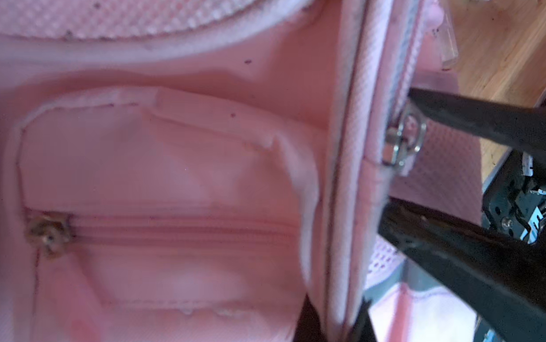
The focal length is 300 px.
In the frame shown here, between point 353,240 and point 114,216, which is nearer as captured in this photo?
point 353,240

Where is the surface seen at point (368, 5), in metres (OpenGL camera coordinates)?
(0.018, 0.029, -0.050)

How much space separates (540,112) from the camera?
5.5 cm

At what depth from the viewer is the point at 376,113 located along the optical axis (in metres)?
0.057

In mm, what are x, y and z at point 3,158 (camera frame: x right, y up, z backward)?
(-73, 5, -99)

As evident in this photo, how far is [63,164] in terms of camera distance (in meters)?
0.100

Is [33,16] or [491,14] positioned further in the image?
[491,14]

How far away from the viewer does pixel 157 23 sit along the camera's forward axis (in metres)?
0.061

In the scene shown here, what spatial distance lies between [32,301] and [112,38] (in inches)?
3.42

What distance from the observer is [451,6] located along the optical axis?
26.4cm

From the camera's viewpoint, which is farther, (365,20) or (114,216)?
(114,216)

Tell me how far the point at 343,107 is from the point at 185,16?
3.5cm

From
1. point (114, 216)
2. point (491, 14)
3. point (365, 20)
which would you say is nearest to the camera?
point (365, 20)

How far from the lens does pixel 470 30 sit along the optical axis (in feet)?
0.898

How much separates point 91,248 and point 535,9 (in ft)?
1.574

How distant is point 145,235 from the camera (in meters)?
0.108

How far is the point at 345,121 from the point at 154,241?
77 millimetres

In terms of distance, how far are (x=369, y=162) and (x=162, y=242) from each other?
0.076m

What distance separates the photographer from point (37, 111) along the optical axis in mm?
92

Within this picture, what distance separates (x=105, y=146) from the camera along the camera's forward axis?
0.096 m

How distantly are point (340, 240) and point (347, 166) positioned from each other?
16 mm

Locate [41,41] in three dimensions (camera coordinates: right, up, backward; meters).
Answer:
(-0.047, 0.026, -0.070)

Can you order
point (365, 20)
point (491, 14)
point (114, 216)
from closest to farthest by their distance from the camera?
point (365, 20)
point (114, 216)
point (491, 14)
